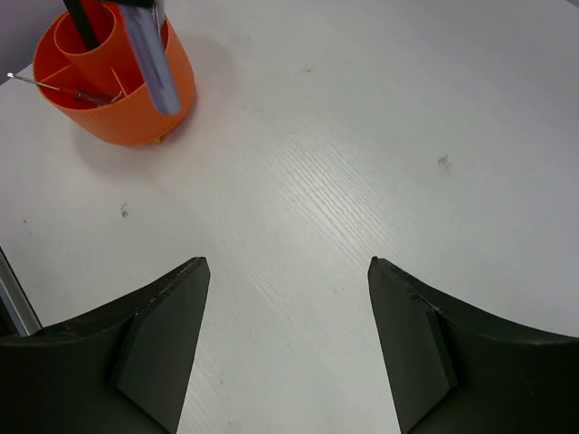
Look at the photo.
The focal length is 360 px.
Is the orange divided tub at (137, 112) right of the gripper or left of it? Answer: My answer: left.
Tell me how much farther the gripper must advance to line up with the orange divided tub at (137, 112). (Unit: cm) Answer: 22.6 cm from the fingertips.
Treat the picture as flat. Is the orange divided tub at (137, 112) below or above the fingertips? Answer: In the picture, the orange divided tub at (137, 112) is above the fingertips.
